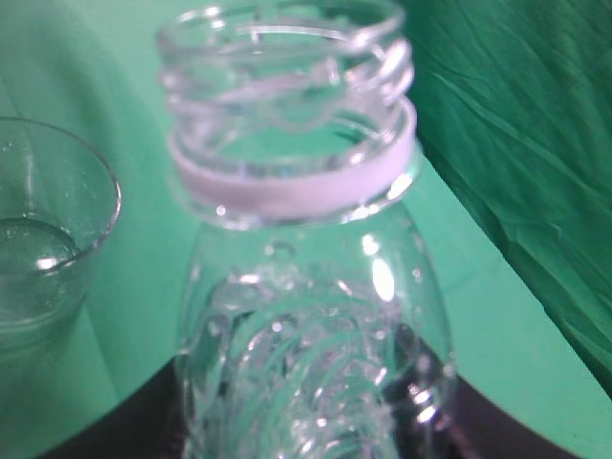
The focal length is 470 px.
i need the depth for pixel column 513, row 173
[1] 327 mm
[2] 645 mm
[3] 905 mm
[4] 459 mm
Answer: [4]
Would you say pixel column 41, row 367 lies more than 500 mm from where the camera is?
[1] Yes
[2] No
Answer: [2]
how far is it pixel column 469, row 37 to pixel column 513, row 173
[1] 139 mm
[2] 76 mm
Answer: [1]
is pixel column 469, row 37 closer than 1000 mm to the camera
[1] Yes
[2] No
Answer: [1]
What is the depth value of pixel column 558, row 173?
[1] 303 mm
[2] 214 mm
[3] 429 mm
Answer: [3]
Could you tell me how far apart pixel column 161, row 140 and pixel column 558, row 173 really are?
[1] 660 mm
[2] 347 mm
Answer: [2]
